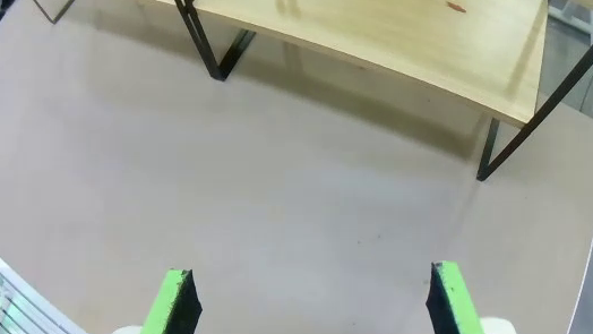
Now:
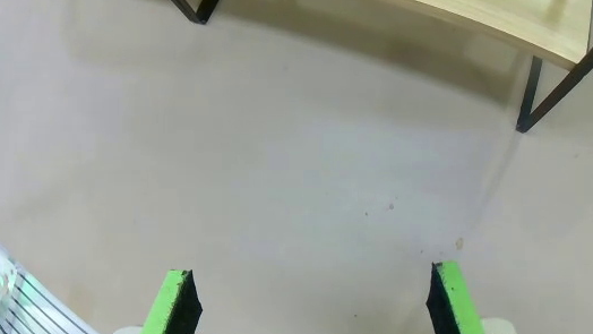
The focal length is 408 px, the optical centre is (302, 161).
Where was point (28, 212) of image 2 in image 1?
[38, 232]
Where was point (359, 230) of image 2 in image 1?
[352, 256]
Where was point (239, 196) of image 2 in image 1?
[250, 226]
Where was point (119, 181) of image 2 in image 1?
[137, 209]
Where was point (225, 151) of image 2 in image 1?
[239, 188]
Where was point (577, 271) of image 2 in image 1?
[529, 289]
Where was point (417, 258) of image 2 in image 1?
[399, 279]
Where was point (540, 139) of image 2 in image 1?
[495, 187]
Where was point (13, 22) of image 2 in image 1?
[29, 53]
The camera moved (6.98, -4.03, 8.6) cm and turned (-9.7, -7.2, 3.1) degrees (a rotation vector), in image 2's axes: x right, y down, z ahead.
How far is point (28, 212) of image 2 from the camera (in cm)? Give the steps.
In image 1: (38, 232)
Lens distortion: too large to triangulate
Estimated depth ~ 49.6 cm
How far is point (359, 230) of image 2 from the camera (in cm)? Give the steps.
In image 1: (352, 256)
Lens distortion: small
With the camera's turn undone = (352, 256) rotated by (9.7, 7.2, -3.1) degrees = (407, 182)
Shift in x = 407 - 359 = 48 px
Pixels from centre = 407 - 302 = 105 px
Depth = (focal length * move right - pixels from centre * move ahead) / shift = (408 * 6.98 - 105 * 8.6) / 48 = (2847.84 - 903) / 48 = 1944.84 / 48 = 40.5 cm
